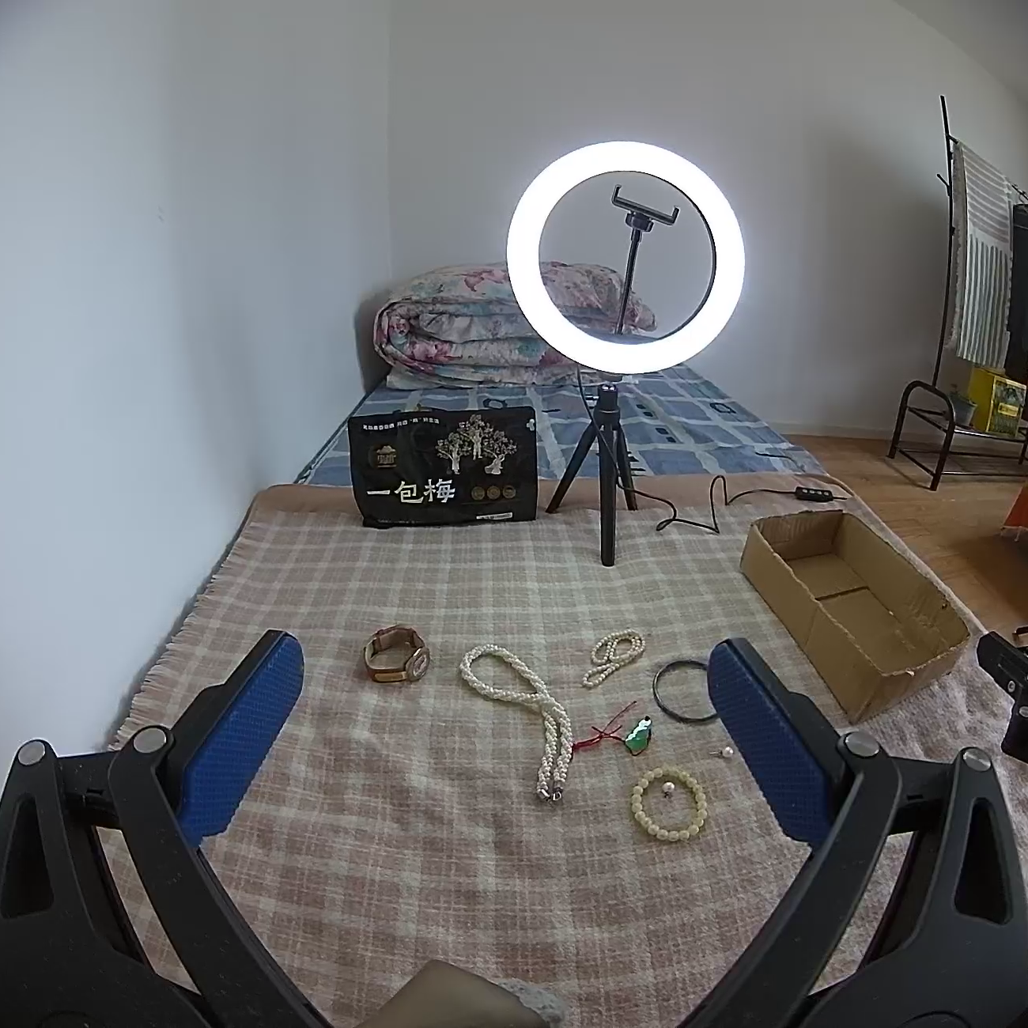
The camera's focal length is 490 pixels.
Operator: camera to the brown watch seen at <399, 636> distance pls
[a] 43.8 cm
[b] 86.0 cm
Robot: [a] 43.8 cm
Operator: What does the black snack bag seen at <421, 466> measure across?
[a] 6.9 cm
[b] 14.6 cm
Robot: [b] 14.6 cm
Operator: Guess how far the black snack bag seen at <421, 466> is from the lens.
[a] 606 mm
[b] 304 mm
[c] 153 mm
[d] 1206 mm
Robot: [a] 606 mm
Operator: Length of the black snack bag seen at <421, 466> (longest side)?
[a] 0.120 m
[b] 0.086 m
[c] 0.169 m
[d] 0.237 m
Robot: [d] 0.237 m
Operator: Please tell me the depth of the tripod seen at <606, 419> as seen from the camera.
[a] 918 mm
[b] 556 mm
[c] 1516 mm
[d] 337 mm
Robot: [b] 556 mm
